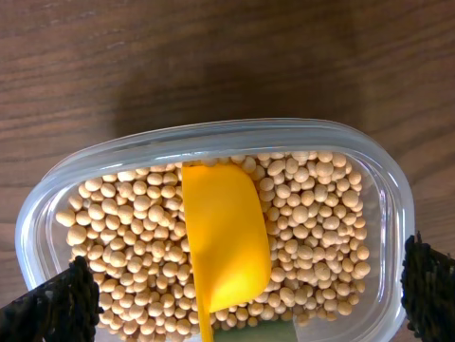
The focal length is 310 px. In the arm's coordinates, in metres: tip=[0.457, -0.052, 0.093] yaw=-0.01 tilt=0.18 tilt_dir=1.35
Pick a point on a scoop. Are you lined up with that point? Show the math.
Scoop: at (224, 214)
Going straight down, the gripper lands at: (235, 229)
Offset right in the picture ≈ -0.005 m
Offset up in the picture ≈ 0.007 m
Picture right, in the arm's axes = (cos(yaw), sin(yaw)) = (cos(-0.01), sin(-0.01)) = (1.000, -0.010)
Picture up, in the arm's axes = (-sin(yaw), cos(yaw)) = (0.010, 1.000)
Move = offset right × picture right + offset up × picture up = -0.005 × (1.000, -0.010) + 0.007 × (0.010, 1.000) = (-0.005, 0.007) m
New position = tip + move = (0.457, -0.052) + (-0.005, 0.007) = (0.452, -0.045) m
Distance to move = √((-0.005)² + 0.007²) = 0.009 m
Lined up (within 0.02 m)? 0.009 < 0.02, so yes
